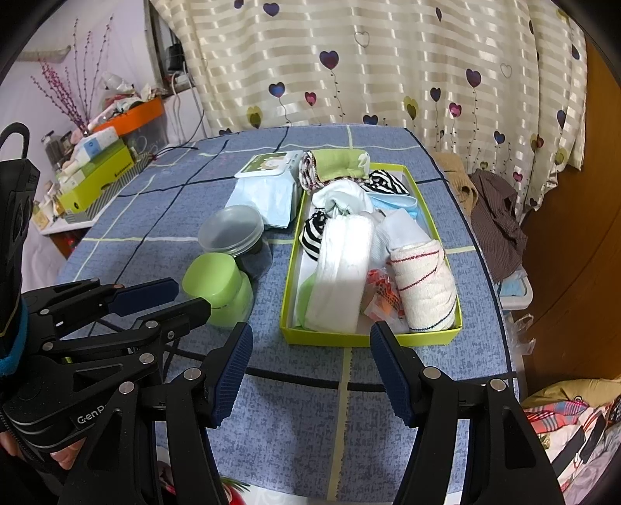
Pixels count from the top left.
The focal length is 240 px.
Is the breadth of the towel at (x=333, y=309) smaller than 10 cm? Yes
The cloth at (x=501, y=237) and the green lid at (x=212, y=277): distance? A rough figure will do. Around 77 cm, point to point.
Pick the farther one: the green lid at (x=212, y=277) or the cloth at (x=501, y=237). The farther one is the cloth.
